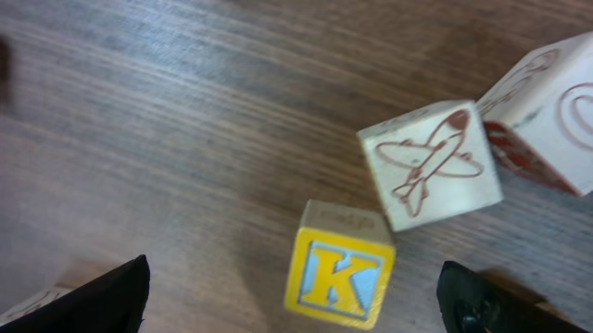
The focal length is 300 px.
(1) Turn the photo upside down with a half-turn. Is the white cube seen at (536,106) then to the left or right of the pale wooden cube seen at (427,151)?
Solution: left
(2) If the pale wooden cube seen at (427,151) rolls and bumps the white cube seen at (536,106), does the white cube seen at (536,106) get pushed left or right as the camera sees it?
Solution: right
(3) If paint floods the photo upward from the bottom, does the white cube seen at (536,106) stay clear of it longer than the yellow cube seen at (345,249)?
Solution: yes
